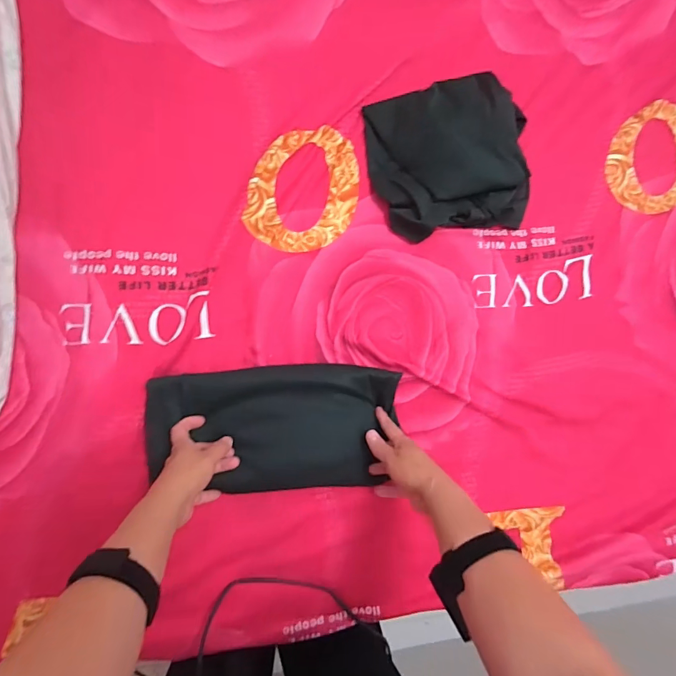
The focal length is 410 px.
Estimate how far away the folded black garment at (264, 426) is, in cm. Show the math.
Endpoints: (144, 434), (397, 420)
Real span ≈ 33.9 cm
Apparent span = √((397 − 144)² + (434 − 420)²) = 253 px
Distance from the camera = focal length × real span / apparent span = 410 × 33.9 / 253 = 54.9 cm
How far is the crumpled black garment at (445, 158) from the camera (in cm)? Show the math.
Endpoints: (445, 80), (445, 228)
Real span ≈ 21.5 cm
Apparent span = 228 − 80 = 148 px
Distance from the camera = focal length × real span / apparent span = 410 × 21.5 / 148 = 59.6 cm
